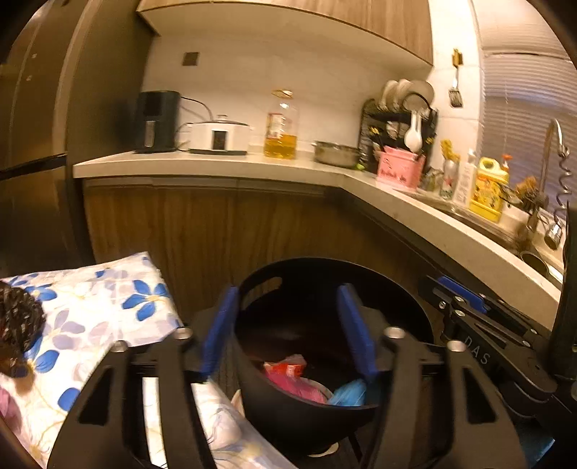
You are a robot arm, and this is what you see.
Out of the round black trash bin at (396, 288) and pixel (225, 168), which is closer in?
The round black trash bin at (396, 288)
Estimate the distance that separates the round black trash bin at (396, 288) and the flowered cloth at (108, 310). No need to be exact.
42 centimeters
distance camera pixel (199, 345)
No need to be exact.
7 centimeters
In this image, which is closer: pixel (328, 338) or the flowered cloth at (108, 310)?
The flowered cloth at (108, 310)
